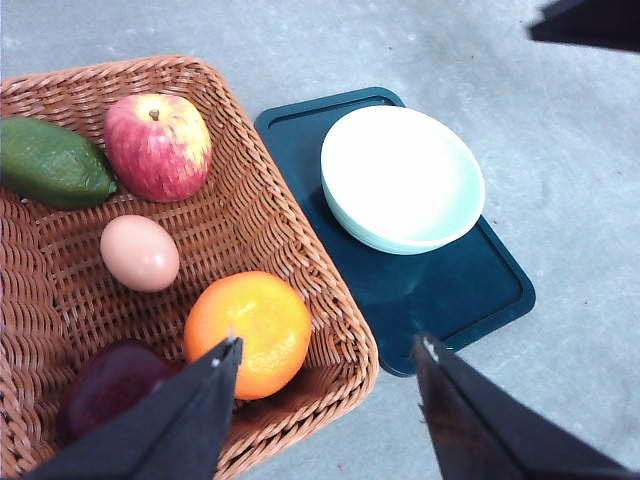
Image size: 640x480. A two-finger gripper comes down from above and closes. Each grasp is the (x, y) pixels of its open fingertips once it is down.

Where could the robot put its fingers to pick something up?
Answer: [[99, 291], [183, 240]]

